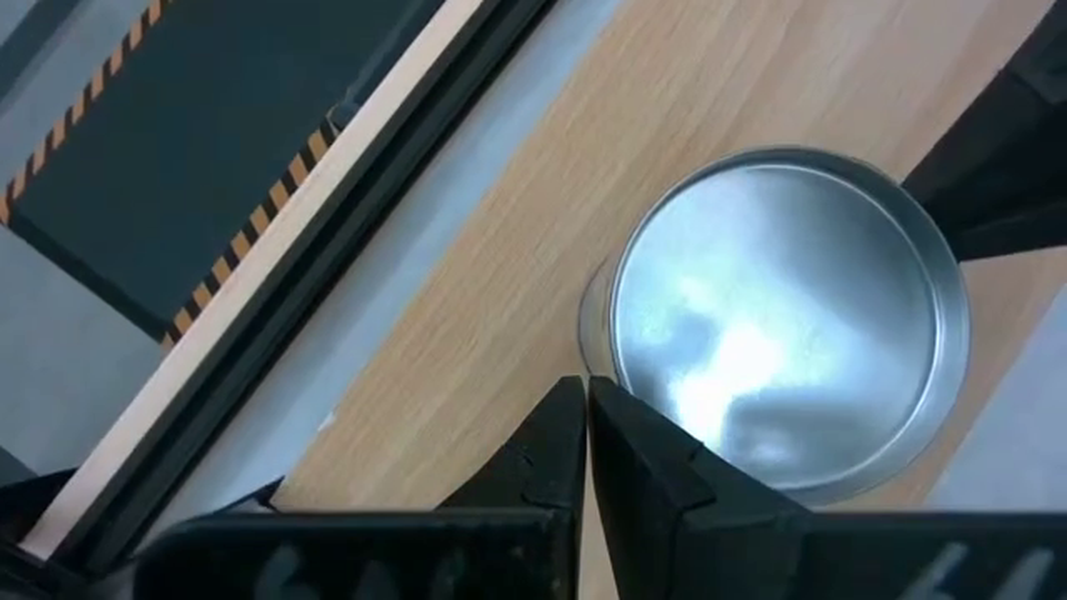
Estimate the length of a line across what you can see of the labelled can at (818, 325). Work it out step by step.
True size ≈ 7.3 cm
Edge pixels: (647, 214), (949, 410)
Size in pixels = √((949 − 647)² + (410 − 214)²) = 360 px
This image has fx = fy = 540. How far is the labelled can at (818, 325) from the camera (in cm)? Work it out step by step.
Distance from the camera = focal length × true size ÷ size in pixels = 540 × 7.3 ÷ 360 = 10.9 cm
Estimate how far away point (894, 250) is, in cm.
11.2
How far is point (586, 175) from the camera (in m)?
0.20
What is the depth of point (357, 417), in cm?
19.7
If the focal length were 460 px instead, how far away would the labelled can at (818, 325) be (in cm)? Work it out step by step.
Distance from the camera = focal length × true size ÷ size in pixels = 460 × 7.3 ÷ 360 = 9.3 cm
